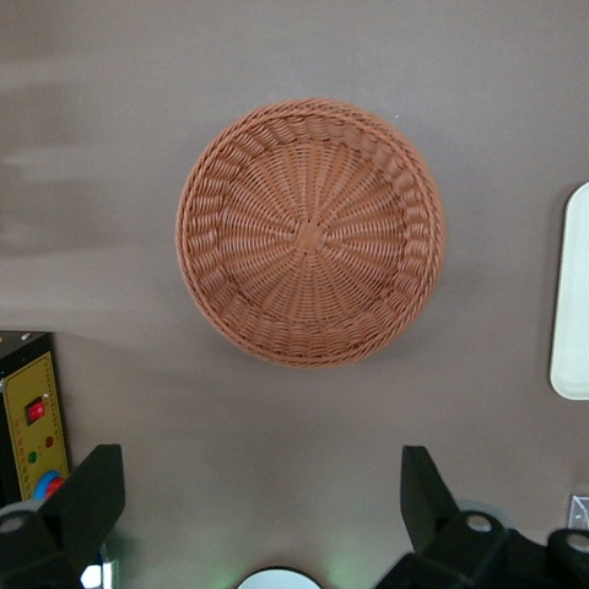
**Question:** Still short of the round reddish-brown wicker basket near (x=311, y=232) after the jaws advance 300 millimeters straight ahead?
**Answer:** Yes

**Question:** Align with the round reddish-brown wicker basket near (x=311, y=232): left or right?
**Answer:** I'd say right.

